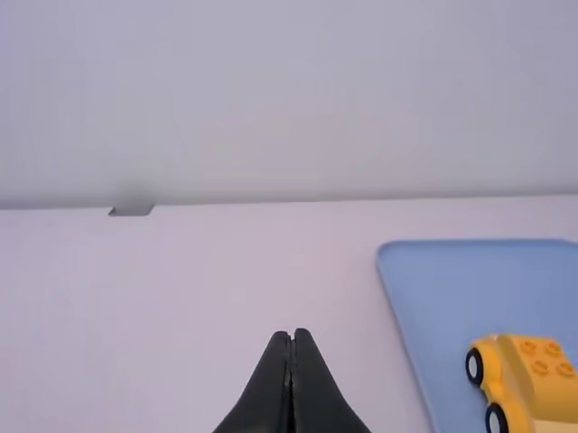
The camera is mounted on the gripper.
I need to move sideways to line up with the yellow block vehicle, and the move is 0.16 metres to the right.
Viewed through the wrist-mounted camera, the yellow block vehicle is displaced vertically from the gripper's boresight by 0.13 metres down.
The fingertips would draw level with the blue tray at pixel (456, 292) after a forward move of 0.25 metres.
The yellow block vehicle lies at roughly 0.24 metres from the camera.
To line up with the blue tray, the gripper must shift right.
